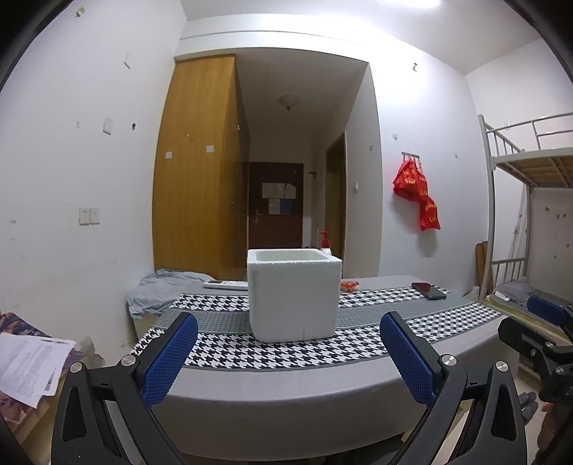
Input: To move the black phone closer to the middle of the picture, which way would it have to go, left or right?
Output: Left.
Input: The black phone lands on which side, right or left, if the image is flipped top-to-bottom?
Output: Right.
